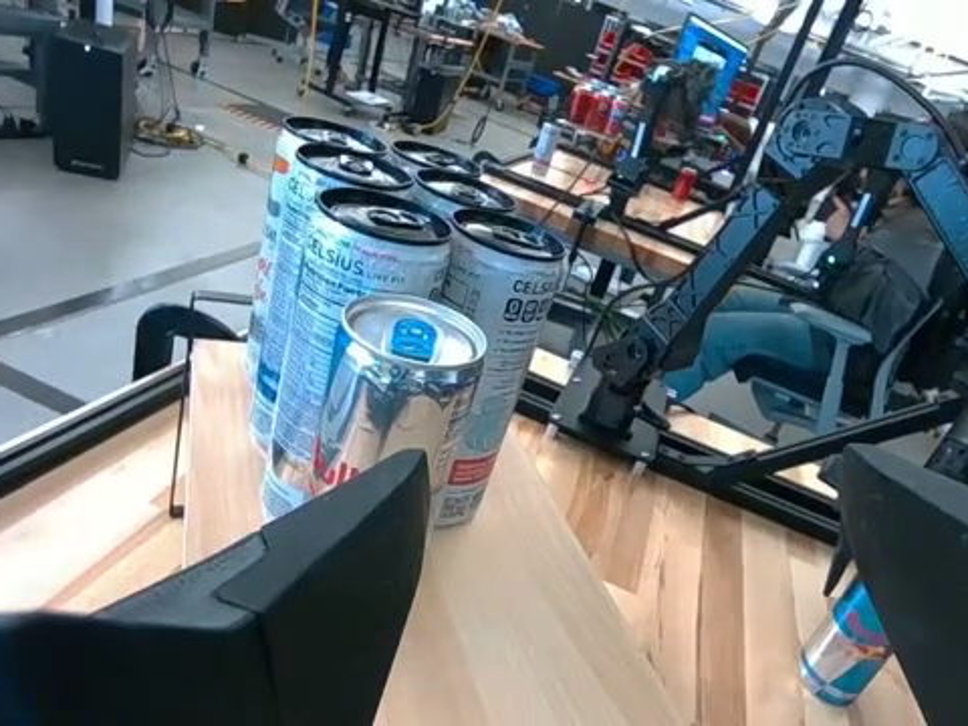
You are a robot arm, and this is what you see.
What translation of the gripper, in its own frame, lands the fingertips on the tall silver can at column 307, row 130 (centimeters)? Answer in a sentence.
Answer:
The fingertips need to go 15 cm left, 6 cm up and 26 cm forward.
